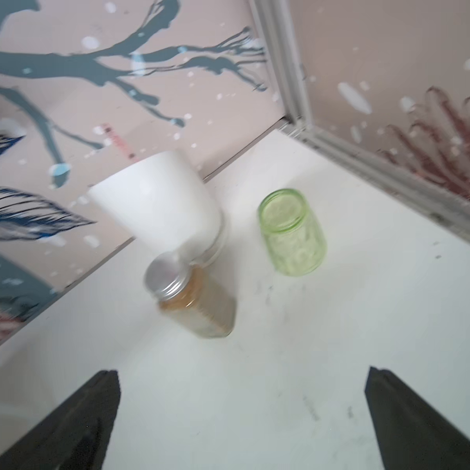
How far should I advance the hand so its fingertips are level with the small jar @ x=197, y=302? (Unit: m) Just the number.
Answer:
0.136
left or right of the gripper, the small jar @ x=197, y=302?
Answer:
left
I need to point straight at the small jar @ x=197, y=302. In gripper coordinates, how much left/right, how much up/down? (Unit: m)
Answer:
left 0.044; down 0.082
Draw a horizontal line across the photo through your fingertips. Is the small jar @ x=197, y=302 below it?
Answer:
no
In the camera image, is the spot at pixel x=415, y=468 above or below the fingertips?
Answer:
below
